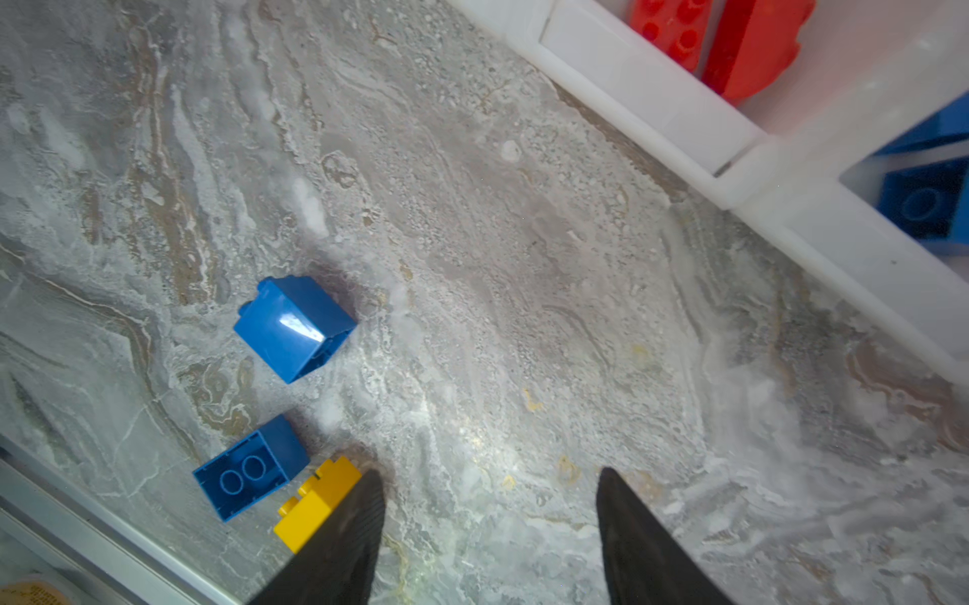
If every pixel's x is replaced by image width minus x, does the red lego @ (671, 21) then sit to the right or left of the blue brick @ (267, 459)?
left
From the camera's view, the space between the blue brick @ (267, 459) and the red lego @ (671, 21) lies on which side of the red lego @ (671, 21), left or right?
left
